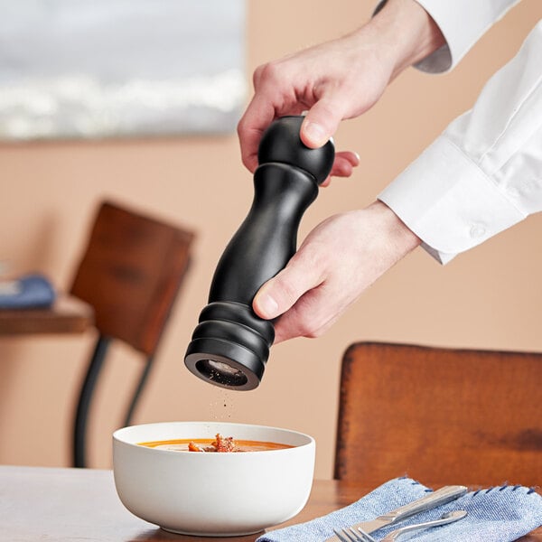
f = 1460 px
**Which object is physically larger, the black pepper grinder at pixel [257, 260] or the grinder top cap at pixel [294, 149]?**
The black pepper grinder comes out bigger.

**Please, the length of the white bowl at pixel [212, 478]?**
Around 14 cm long.

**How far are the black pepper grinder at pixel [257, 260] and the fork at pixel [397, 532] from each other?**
Roughly 21 cm in a straight line.

